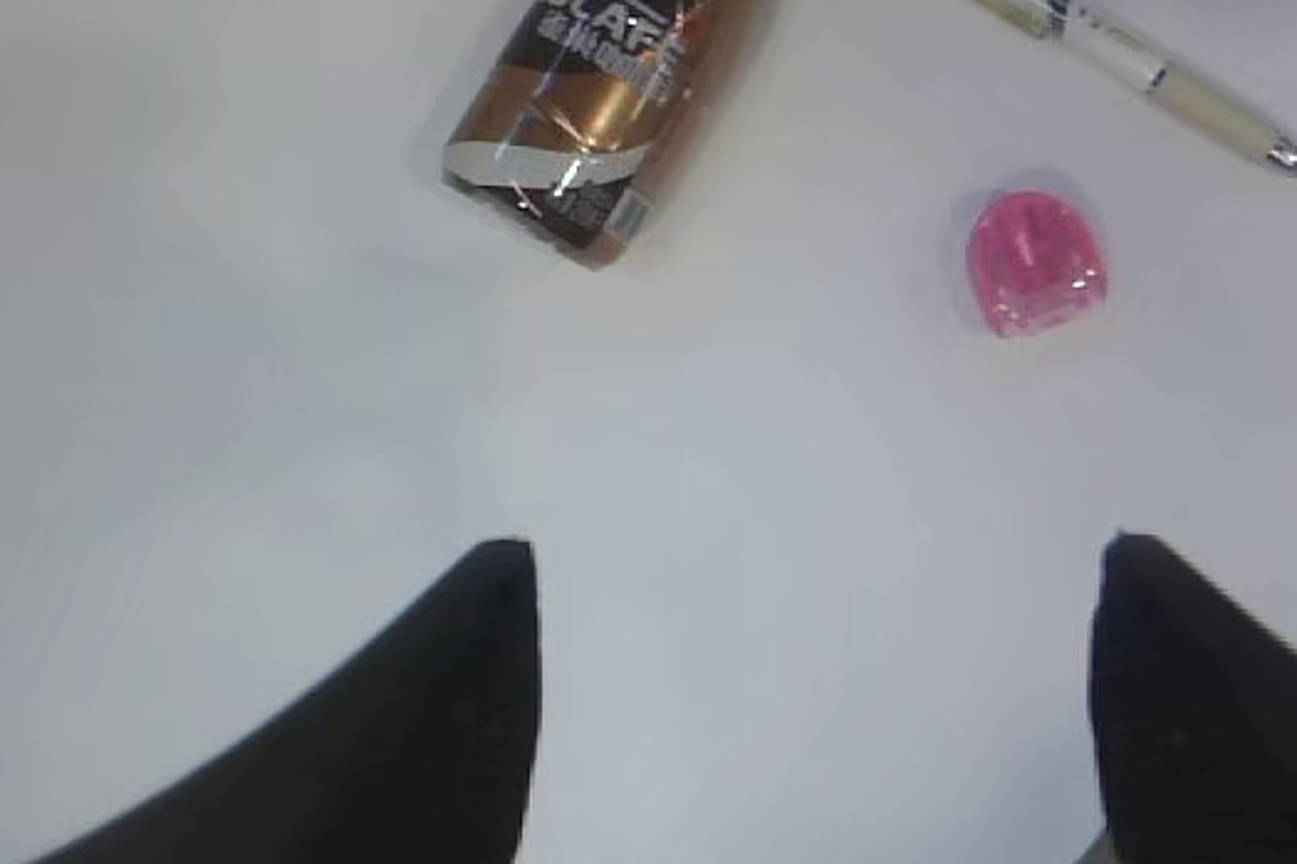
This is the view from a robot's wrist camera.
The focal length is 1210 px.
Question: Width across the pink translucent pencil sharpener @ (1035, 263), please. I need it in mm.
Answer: 37 millimeters

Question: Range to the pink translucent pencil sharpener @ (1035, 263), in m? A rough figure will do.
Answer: 0.36 meters

